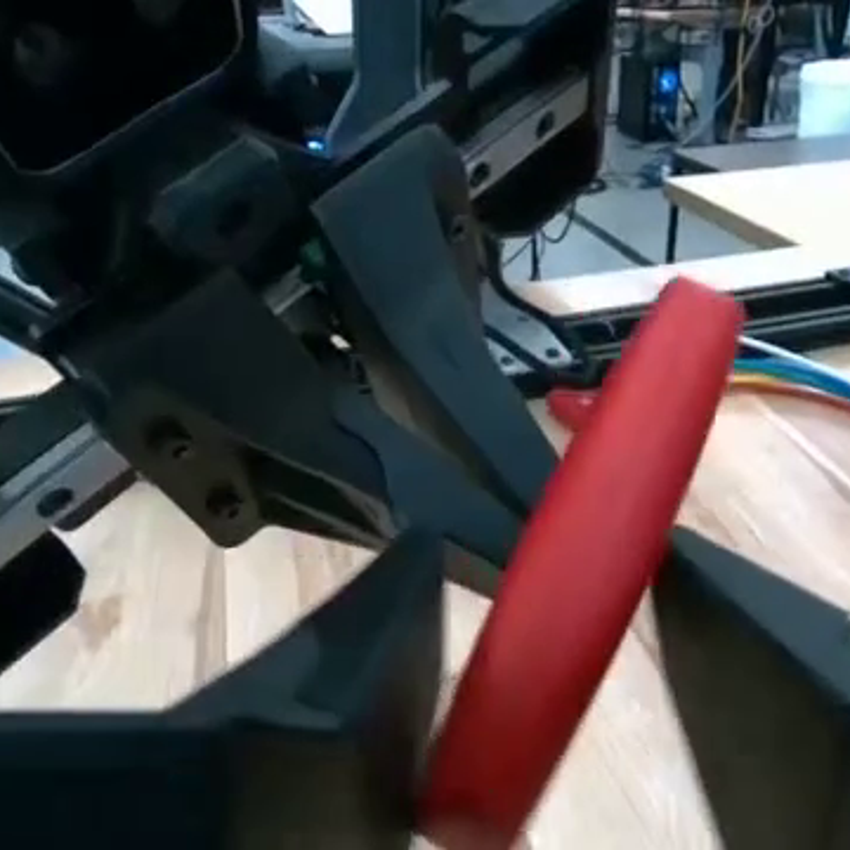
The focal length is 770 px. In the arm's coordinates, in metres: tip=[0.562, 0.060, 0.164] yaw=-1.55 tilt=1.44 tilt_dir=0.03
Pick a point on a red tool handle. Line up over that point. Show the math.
Red tool handle: at (593, 544)
Going straight down, the gripper lands: below the image
Gap right in the image ≈ 0.003 m
Gap up in the image ≈ -0.023 m (measured in the arm's xy plane; from this camera angle, the point appears above the landing spot)
Image right, in the arm's axes = (cos(yaw), sin(yaw)) = (cos(-1.55), sin(-1.55)) = (0.021, -1.000)
Image up, in the arm's axes = (-sin(yaw), cos(yaw)) = (1.000, 0.021)
Move = gap right · image right + gap up · image up = 0.003 · (0.021, -1.000) + (-0.023) · (1.000, 0.021) = (-0.023, -0.003) m
New position = tip + move = (0.562, 0.060) + (-0.023, -0.003) = (0.539, 0.057) m
Length of the move = √((-0.023)² + (-0.003)²) = 0.023 m
Lined up to begin with (within 0.02 m)? 0.023 ≥ 0.02, so no
